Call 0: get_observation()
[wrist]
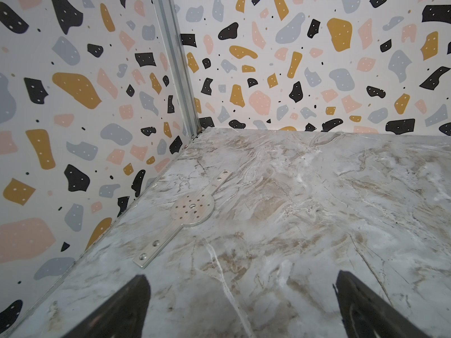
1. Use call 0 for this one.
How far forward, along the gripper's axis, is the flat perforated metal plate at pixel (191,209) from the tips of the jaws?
17.7 centimeters
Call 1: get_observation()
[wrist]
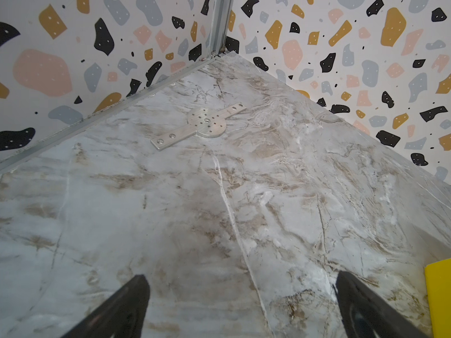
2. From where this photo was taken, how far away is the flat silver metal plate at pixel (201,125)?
31.1 centimeters
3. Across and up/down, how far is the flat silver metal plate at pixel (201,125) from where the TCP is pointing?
Left 6.5 centimeters, then up 2.0 centimeters
